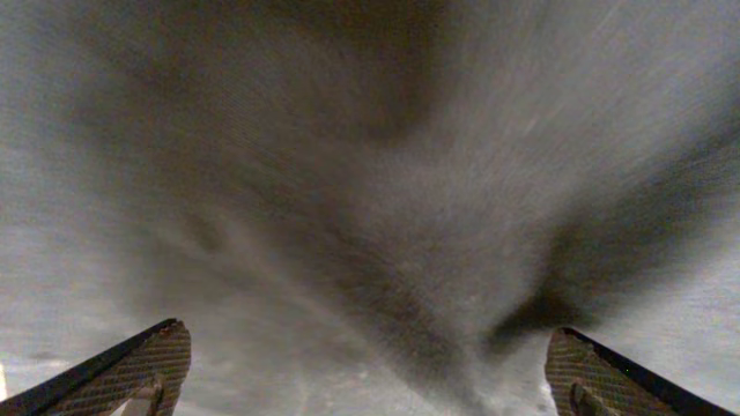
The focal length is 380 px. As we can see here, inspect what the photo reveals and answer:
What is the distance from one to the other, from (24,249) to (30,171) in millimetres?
32

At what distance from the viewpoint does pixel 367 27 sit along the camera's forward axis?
0.069m

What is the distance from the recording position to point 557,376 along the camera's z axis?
0.298 ft

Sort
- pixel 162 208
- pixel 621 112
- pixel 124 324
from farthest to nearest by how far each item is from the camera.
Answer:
1. pixel 124 324
2. pixel 162 208
3. pixel 621 112

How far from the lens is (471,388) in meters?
0.127

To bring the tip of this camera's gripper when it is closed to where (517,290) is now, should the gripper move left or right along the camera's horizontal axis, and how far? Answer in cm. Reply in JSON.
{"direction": "right", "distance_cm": 4.0}

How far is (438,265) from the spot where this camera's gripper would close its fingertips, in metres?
0.027

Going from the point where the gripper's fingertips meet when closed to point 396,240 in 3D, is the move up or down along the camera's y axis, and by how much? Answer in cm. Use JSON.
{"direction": "up", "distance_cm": 2.6}

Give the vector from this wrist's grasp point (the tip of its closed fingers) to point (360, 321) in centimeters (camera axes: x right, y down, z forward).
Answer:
(-0.2, 0.1, 1.9)

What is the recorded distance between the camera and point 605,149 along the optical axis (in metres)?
0.076

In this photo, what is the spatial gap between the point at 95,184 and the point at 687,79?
0.133 metres

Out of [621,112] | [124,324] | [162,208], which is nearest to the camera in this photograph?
[621,112]

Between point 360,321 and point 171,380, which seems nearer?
point 171,380

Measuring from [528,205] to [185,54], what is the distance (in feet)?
0.263

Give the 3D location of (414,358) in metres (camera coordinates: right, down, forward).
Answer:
(0.014, 0.048, 0.121)

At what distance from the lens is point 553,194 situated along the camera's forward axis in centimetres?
8.3

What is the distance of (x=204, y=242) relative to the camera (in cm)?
10.3

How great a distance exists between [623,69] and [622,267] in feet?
0.162

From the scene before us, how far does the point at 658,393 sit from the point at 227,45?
99 millimetres

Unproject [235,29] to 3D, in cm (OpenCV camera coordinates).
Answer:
(-2.6, -3.4, 7.1)

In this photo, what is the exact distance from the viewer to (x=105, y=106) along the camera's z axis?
83 millimetres

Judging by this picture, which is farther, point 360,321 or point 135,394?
point 360,321

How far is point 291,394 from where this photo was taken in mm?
141

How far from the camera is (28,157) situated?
93 millimetres

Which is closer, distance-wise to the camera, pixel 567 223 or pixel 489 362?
pixel 567 223

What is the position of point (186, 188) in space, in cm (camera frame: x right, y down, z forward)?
(-4.6, -0.5, 9.4)

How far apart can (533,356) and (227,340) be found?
9.9cm
